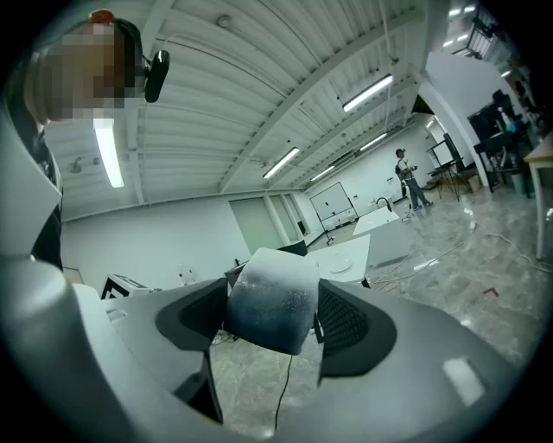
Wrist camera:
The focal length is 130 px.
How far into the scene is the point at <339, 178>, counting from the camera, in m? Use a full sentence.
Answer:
The range from the camera to the point at <339, 178> is 4.993m.
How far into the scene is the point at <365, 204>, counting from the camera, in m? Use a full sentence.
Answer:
The range from the camera to the point at <365, 204> is 4.492m.
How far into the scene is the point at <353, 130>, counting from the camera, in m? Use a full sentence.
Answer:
The range from the camera to the point at <353, 130> is 3.291m.
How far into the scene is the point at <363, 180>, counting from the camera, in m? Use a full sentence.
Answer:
The range from the camera to the point at <363, 180> is 4.391m.
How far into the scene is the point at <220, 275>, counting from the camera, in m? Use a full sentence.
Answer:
The range from the camera to the point at <220, 275> is 2.712m.
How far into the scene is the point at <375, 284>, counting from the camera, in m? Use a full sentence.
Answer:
The range from the camera to the point at <375, 284> is 1.316m.
